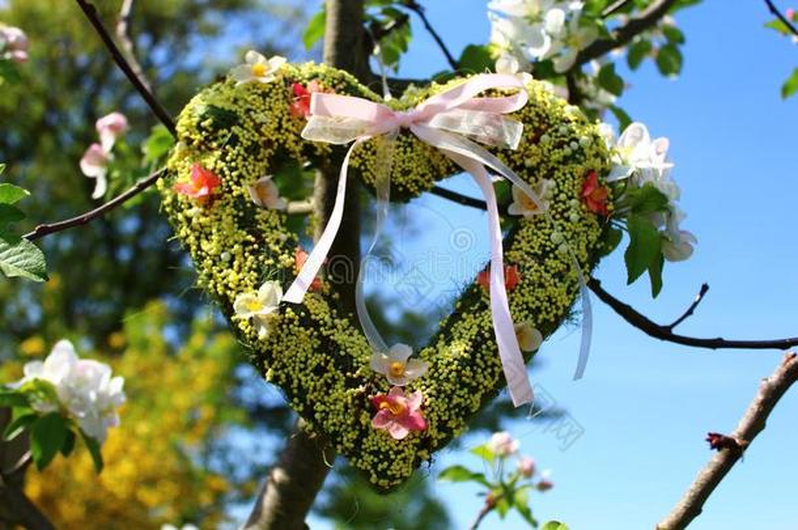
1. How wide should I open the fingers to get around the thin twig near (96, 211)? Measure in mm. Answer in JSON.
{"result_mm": 5}
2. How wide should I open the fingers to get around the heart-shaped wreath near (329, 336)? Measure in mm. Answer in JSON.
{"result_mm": 240}
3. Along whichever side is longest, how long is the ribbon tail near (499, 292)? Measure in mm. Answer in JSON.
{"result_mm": 135}
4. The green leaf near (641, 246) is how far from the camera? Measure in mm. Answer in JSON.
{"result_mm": 829}
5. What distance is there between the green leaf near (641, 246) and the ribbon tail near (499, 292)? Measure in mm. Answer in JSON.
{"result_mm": 97}
